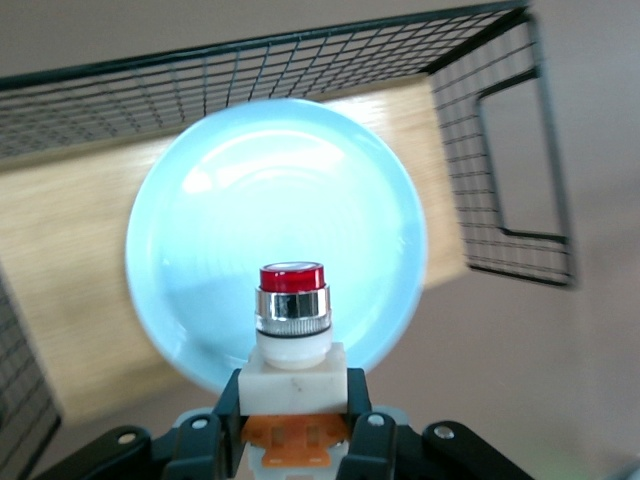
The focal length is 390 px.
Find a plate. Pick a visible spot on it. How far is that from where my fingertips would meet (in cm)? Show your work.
Where the fingertips would meet: at (298, 390), depth ≈ 16.4 cm
Plate: at (210, 221), depth ≈ 23.1 cm
Ahead = object depth - fingertip depth = 23.1 - 16.4 = 6.7 cm
Right of the fingertips ≈ -5.7 cm
Down from the fingertips ≈ -7.6 cm
Total distance = √(ahead² + right² + down²) = √(6.7² + (-5.7)² + (-7.6)²) = 11.6 cm
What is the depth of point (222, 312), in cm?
23.6
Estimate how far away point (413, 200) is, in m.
0.260
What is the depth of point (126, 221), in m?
0.241
